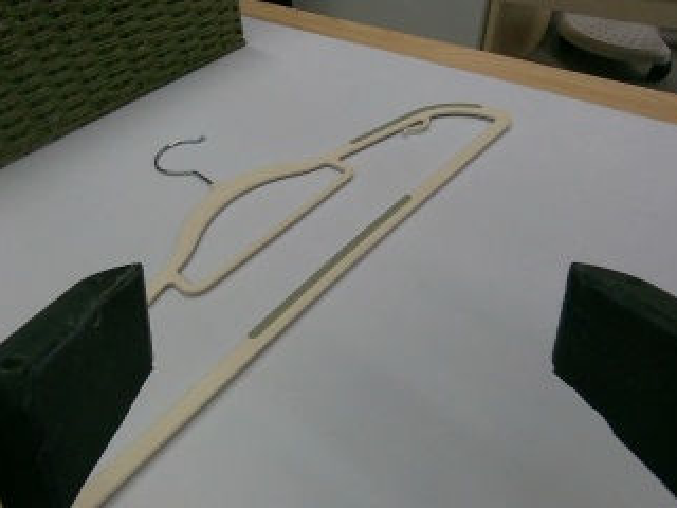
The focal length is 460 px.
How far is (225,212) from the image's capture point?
1.041 feet

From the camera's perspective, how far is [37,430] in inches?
2.27

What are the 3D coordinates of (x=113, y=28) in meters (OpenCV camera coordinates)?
(-0.198, -0.198, 0.390)

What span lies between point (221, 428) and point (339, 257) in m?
0.120

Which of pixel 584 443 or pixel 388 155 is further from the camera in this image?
pixel 388 155

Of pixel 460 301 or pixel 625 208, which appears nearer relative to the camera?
pixel 460 301

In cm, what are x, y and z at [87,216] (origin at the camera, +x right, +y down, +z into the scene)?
(-18.1, -2.7, 31.9)

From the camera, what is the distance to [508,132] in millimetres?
370

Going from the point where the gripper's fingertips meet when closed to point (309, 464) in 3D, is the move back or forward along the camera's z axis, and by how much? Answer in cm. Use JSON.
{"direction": "forward", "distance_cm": 8.6}

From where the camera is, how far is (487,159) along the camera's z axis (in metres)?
0.347

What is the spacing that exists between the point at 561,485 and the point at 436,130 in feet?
0.882

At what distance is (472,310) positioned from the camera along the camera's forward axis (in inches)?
9.97

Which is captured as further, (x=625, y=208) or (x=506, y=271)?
(x=625, y=208)

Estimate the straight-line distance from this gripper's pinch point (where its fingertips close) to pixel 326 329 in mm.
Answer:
140

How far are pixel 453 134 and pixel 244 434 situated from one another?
0.910 ft

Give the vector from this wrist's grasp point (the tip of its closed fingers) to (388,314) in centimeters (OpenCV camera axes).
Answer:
(2.5, 2.6, 14.1)

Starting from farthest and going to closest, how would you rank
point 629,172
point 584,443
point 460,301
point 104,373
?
1. point 629,172
2. point 460,301
3. point 584,443
4. point 104,373

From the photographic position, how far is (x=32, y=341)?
6.2cm

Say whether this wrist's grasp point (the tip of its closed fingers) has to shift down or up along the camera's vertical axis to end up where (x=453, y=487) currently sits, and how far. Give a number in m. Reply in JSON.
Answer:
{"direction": "down", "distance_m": 0.090}

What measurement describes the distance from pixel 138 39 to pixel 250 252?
267 millimetres

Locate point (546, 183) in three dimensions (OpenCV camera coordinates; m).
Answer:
(0.143, -0.049, 0.325)

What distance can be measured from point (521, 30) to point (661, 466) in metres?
1.788

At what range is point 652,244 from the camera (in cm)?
28.2

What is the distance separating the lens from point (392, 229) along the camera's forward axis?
299mm

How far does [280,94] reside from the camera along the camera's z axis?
1.420 feet

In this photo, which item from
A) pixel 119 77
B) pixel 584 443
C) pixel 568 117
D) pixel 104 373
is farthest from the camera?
pixel 119 77

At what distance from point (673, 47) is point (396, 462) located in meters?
2.130
